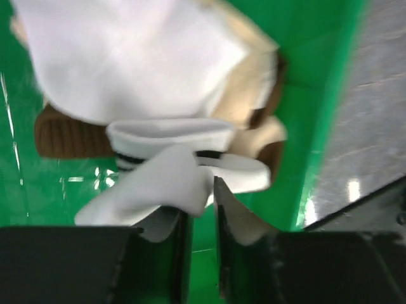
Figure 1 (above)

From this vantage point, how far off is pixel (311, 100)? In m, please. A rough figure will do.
0.17
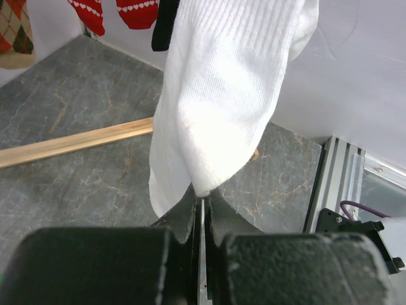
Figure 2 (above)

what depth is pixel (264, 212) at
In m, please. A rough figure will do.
0.49
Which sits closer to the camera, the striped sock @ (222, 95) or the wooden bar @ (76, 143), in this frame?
striped sock
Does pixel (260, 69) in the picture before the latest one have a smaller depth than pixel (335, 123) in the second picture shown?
Yes.
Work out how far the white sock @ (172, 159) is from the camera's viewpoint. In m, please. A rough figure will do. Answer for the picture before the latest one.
0.12
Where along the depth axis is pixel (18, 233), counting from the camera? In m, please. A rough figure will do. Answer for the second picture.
0.40
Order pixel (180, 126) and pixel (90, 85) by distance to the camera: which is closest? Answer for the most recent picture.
pixel (180, 126)
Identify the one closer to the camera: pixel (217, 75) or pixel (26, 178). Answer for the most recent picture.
pixel (217, 75)
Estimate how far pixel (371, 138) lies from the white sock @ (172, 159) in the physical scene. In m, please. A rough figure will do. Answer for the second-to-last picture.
0.25
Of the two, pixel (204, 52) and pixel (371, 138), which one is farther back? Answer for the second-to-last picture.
pixel (371, 138)
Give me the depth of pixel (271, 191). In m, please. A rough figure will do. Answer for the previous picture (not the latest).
0.21
